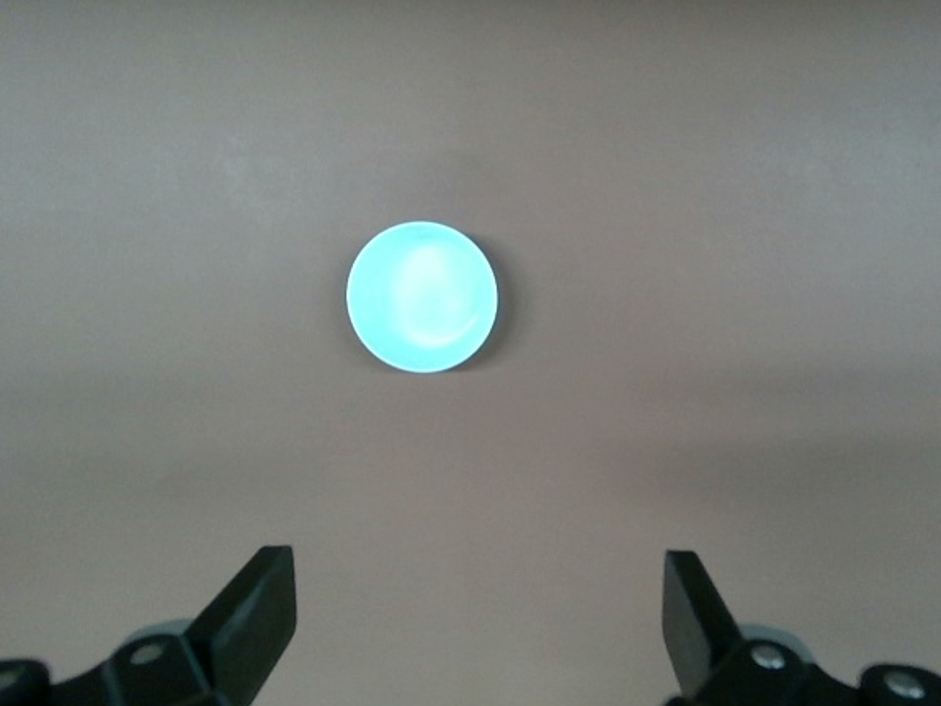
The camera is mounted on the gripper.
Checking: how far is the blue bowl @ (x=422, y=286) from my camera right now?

The blue bowl @ (x=422, y=286) sits about 0.542 metres away.

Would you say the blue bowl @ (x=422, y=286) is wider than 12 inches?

No.

